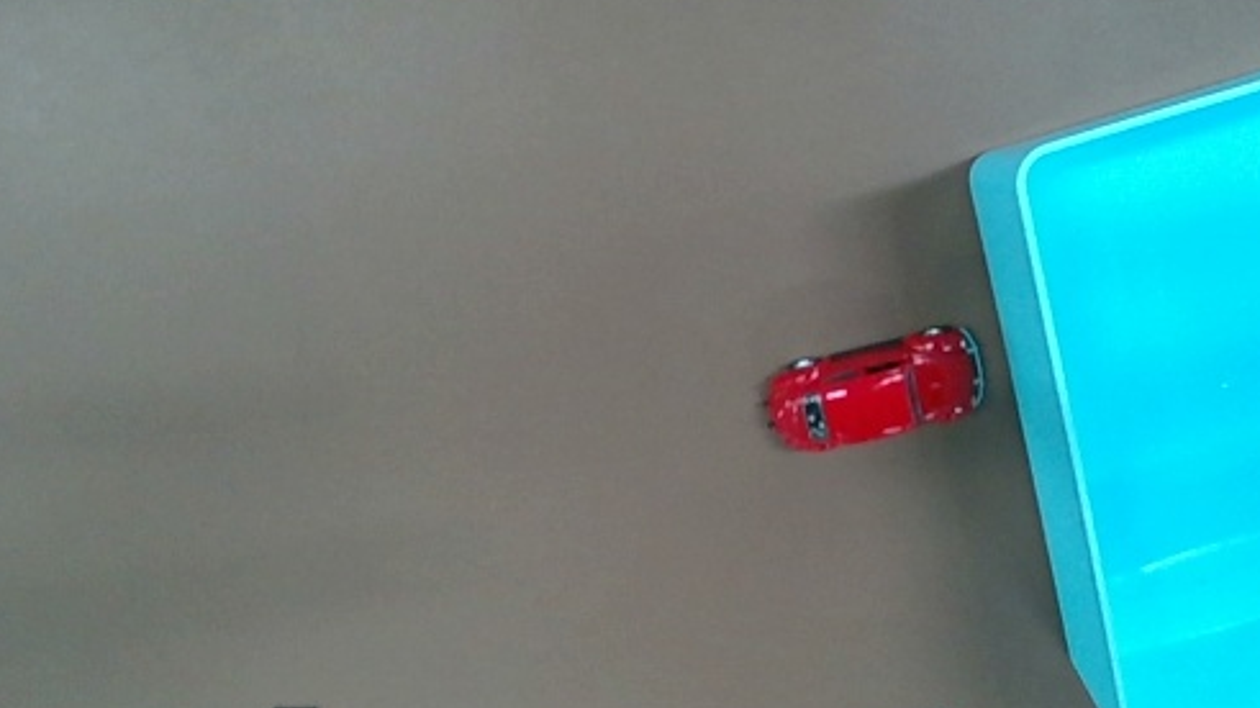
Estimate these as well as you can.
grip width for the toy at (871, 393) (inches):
1.8
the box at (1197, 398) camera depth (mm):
530
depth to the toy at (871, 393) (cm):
49.3
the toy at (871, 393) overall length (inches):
4.4
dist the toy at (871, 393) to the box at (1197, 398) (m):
0.186
